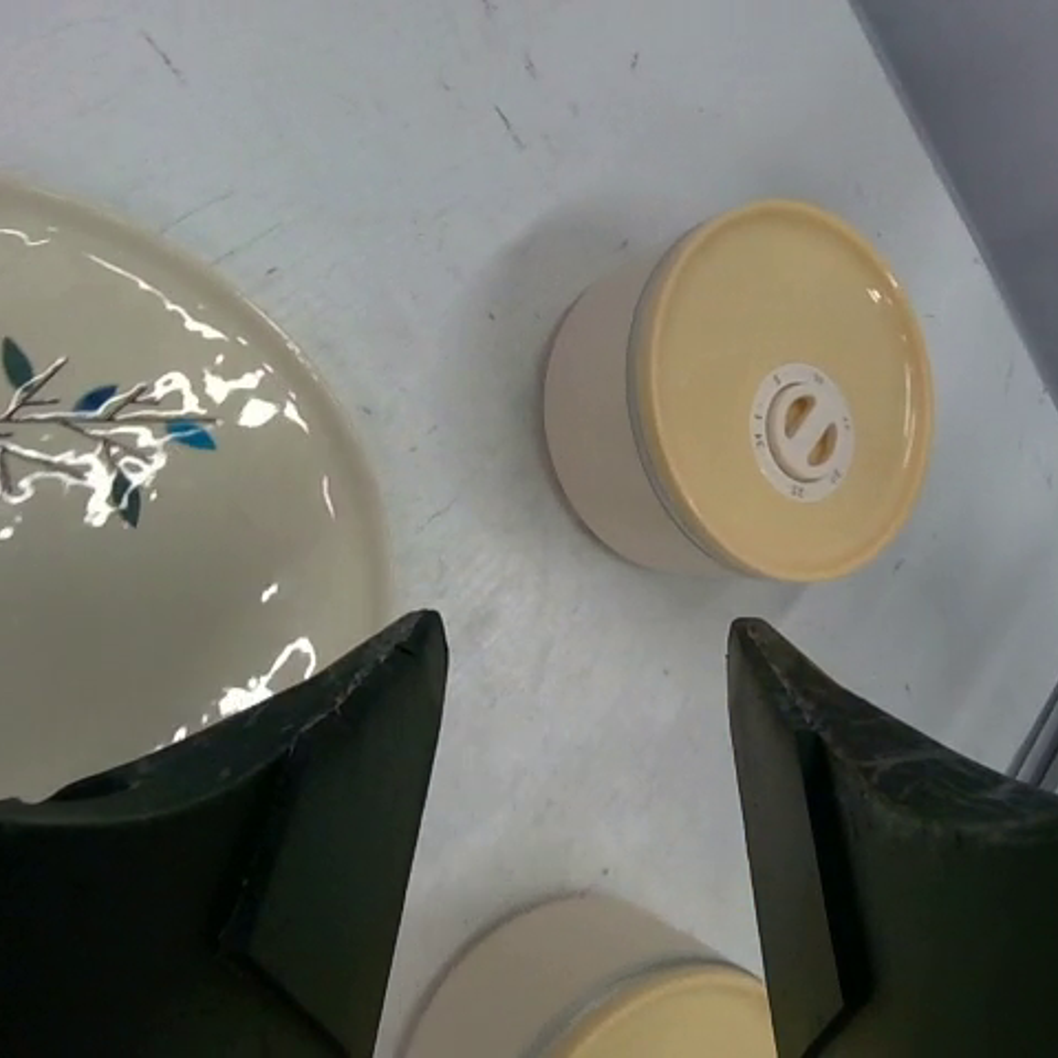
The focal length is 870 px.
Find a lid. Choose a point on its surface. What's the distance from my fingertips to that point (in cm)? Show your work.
Where the fingertips would meet: pixel (582, 634), depth ≈ 14.9 cm
Lid: pixel (785, 395), depth ≈ 25.8 cm
Ahead = object depth − fingertip depth = 25.8 − 14.9 = 10.9 cm
Right of the fingertips ≈ 5.7 cm
Down from the fingertips ≈ -5.9 cm
Distance = √(ahead² + right² + down²) = √(10.9² + 5.7² + (-5.9)²) = 13.6 cm
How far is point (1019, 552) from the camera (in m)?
0.435
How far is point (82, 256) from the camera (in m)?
0.216
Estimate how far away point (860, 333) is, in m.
0.276
